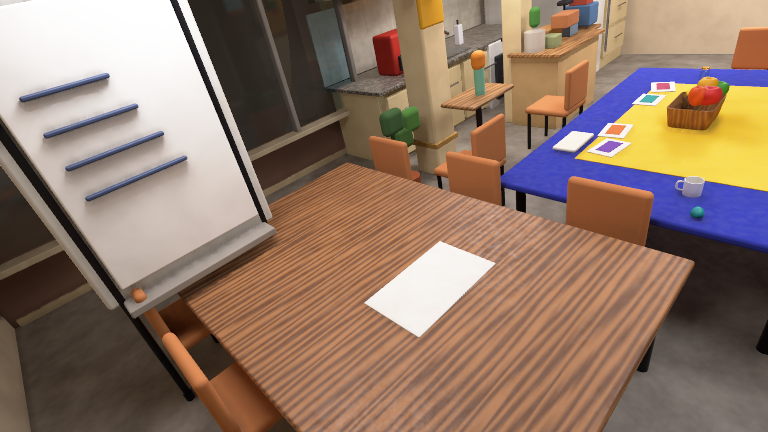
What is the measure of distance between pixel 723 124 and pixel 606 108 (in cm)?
84.3

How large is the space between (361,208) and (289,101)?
2353 mm

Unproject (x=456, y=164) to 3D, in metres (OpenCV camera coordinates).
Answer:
(0.520, -0.370, 2.922)

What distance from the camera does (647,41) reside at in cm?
686.5

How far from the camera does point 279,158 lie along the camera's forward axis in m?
5.060

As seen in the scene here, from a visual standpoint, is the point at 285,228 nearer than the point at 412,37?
Yes

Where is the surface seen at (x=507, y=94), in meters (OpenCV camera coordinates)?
(1.621, -1.595, 5.343)

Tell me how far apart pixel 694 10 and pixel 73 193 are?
8.169m

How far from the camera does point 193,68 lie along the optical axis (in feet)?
6.913

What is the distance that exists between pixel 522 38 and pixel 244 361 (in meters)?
4.702

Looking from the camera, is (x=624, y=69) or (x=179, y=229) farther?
(x=624, y=69)

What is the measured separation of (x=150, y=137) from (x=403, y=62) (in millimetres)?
2777

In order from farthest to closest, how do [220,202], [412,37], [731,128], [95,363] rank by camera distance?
[412,37], [95,363], [731,128], [220,202]

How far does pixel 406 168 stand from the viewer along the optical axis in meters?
3.360

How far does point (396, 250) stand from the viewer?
2.356 m

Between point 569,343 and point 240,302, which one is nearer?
point 569,343

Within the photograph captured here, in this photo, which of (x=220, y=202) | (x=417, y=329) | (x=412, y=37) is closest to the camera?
(x=417, y=329)

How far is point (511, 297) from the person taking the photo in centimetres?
188.4

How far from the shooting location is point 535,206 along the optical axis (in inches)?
148.24

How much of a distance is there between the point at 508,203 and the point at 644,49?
5.233 m

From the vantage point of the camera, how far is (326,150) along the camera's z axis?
551.9cm

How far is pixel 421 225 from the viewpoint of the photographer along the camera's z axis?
2524 mm

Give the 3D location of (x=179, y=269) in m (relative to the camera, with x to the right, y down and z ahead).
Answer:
(-1.195, 0.313, 2.379)
